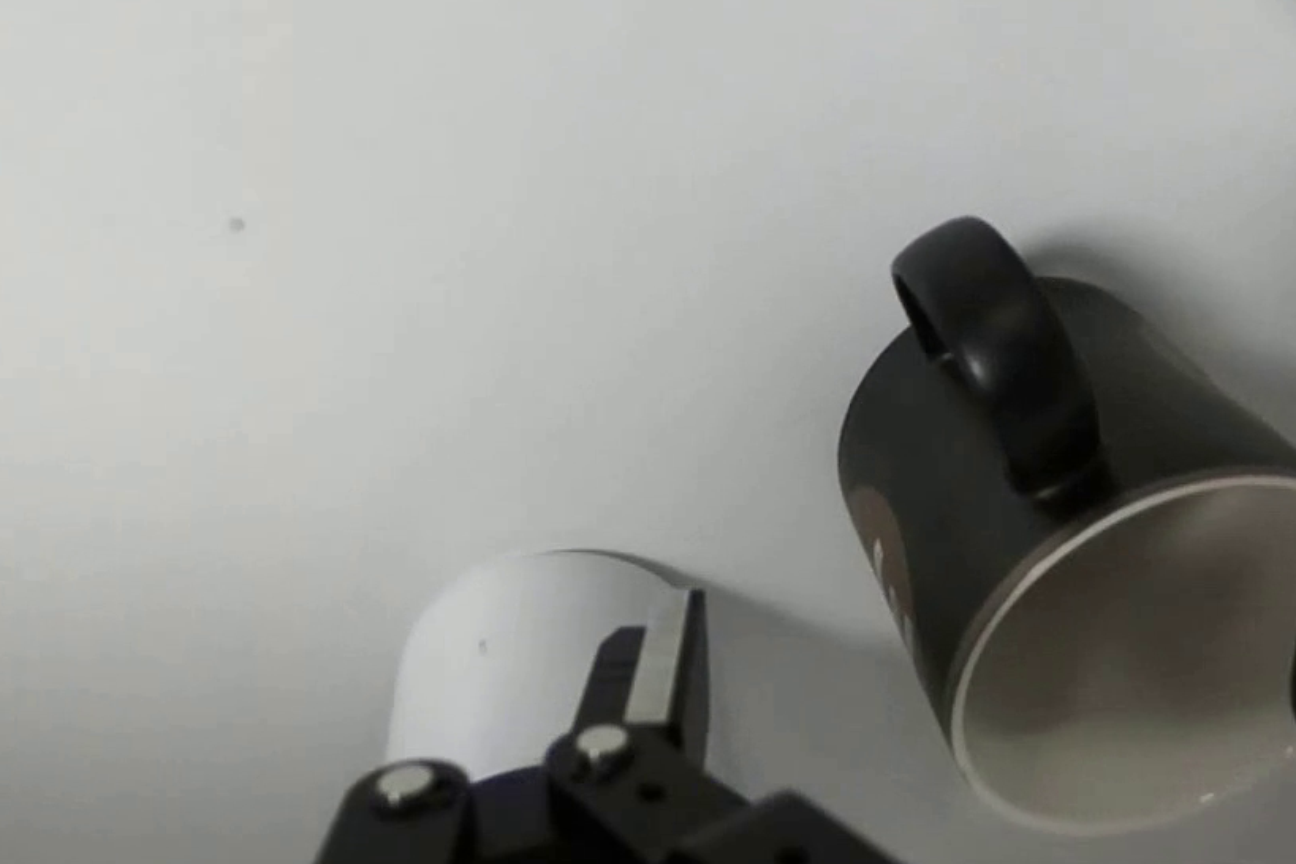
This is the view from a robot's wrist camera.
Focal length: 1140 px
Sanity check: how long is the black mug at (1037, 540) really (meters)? About 0.116 meters
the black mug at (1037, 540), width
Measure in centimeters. About 8.3 centimeters
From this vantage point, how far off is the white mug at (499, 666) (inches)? About 9.7 inches
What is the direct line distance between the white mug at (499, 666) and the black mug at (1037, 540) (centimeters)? About 12.2 centimeters
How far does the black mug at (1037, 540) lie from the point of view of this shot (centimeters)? About 19.3 centimeters
